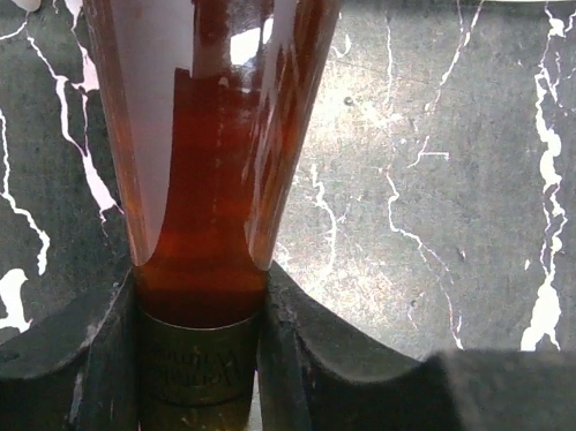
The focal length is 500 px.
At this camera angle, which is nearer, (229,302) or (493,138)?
(229,302)

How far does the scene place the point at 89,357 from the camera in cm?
7.4

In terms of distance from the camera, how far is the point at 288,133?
97mm

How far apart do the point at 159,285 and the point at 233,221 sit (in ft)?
0.073

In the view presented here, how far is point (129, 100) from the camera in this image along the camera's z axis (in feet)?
0.289

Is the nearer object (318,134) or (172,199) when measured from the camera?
(172,199)

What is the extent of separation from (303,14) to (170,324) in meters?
0.068

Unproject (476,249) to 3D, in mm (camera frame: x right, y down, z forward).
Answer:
(61, 11, 177)

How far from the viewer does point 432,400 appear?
0.132ft

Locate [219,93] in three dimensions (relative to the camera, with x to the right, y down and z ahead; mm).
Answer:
(-12, -21, 85)

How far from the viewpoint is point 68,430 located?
0.206ft

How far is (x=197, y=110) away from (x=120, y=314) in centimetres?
4.3

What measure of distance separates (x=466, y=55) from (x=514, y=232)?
0.061 m

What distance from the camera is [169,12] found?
79mm

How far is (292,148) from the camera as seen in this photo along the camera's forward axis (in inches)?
3.98

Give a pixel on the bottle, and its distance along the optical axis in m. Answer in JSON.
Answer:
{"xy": [214, 97], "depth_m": 0.085}

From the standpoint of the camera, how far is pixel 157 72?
3.28 inches
